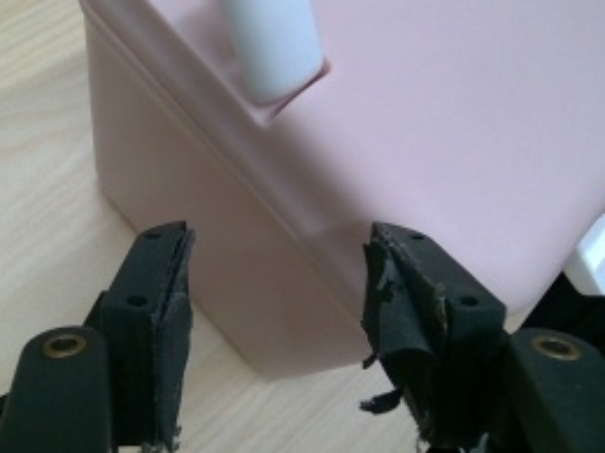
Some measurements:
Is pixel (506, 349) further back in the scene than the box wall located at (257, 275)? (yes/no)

No.

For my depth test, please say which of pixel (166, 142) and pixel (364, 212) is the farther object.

pixel (166, 142)

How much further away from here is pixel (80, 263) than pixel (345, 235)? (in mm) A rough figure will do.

119

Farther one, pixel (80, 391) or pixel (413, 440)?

pixel (413, 440)

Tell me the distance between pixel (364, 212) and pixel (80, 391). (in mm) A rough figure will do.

68

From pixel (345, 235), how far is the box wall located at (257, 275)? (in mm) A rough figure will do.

66

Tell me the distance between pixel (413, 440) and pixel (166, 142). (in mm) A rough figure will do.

192

